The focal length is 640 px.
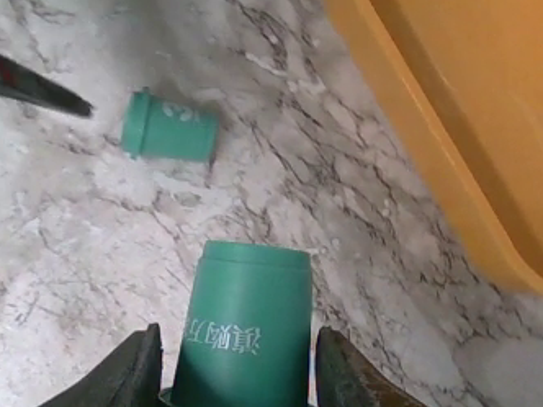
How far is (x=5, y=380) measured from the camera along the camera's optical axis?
1.013 ft

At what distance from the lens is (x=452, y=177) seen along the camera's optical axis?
30.1cm

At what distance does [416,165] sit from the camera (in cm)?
35.3

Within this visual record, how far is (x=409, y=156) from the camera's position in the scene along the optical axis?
0.35 meters

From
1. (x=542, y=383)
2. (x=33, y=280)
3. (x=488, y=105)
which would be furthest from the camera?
(x=488, y=105)

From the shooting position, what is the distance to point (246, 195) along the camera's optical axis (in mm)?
344

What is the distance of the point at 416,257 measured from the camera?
0.35m

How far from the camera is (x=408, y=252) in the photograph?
348 mm

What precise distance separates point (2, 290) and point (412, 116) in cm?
21.9

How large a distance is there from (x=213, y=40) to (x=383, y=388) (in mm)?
286

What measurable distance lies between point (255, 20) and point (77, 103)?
176 mm

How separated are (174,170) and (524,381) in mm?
219

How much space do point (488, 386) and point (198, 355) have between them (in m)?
0.26

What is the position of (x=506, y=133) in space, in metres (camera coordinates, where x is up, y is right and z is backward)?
(0.038, 0.129, -0.364)

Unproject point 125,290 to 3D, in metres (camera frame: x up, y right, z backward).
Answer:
(-0.044, -0.075, -0.325)

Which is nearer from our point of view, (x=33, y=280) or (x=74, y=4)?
(x=33, y=280)

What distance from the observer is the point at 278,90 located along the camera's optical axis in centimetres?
35.8

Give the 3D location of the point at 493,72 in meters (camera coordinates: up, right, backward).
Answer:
(0.072, 0.123, -0.370)

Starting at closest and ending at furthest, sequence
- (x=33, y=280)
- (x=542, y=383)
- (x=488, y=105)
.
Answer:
(x=33, y=280), (x=542, y=383), (x=488, y=105)

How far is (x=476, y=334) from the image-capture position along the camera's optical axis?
34.3cm

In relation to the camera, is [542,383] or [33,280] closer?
[33,280]

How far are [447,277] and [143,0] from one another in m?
0.22
